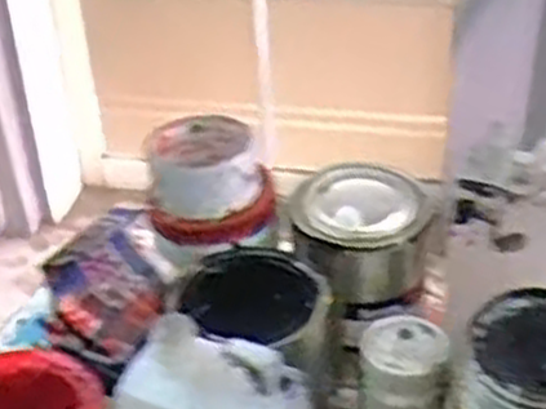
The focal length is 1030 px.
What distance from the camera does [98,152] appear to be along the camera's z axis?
2598 mm

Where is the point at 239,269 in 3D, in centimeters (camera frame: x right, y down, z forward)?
(-2.5, 4.9, 78.1)

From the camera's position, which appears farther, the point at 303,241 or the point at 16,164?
the point at 16,164

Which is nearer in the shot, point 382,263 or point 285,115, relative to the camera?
point 382,263

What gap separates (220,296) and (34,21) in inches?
67.90

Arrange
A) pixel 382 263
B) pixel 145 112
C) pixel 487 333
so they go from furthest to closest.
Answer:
pixel 145 112, pixel 382 263, pixel 487 333

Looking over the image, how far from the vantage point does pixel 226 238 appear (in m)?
0.778

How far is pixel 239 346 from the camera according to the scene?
0.552 m

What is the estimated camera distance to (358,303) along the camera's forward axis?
790 millimetres

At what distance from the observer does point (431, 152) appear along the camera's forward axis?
2.356m

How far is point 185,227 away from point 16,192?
1784mm

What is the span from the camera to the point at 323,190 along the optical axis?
2.627ft

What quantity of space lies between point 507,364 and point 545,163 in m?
0.158

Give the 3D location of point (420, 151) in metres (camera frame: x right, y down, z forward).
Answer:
(0.339, -0.122, 2.365)

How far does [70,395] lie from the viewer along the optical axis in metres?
0.652

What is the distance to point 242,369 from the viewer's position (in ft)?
1.849

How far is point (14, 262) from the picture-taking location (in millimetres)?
2447

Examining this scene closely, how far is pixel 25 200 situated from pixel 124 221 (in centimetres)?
183.6

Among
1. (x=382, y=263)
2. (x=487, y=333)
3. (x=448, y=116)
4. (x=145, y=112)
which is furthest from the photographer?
(x=145, y=112)

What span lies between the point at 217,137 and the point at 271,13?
5.002 ft

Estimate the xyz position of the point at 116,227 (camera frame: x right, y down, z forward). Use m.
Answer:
(-0.109, 0.016, 0.738)

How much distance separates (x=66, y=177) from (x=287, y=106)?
56.8 centimetres

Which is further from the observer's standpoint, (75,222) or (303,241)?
(75,222)
